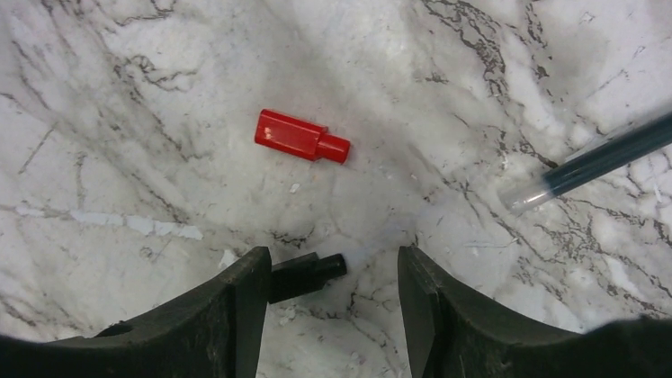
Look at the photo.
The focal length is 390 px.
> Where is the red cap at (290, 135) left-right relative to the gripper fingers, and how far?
Left 1.5cm.
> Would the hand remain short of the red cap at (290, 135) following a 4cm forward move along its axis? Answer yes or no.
No.
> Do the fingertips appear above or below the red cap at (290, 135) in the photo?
Below.
